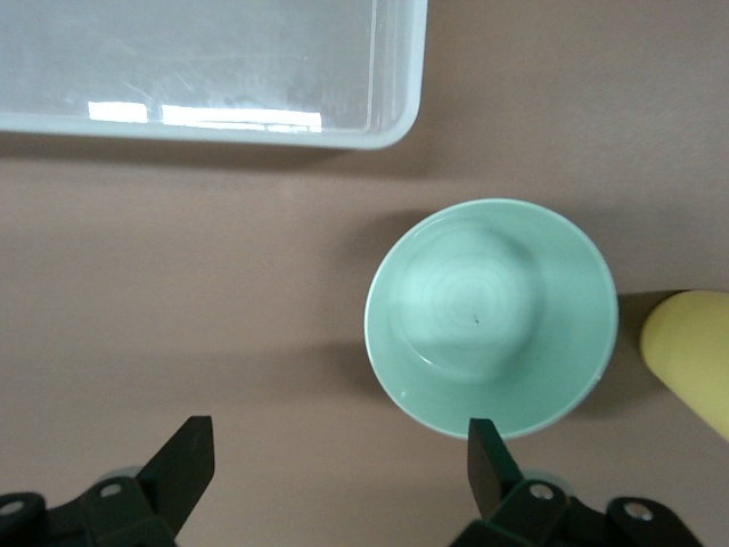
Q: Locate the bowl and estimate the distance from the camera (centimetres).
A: (490, 313), 24.9 centimeters
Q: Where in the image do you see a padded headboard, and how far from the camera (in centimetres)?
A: Padded headboard not visible.
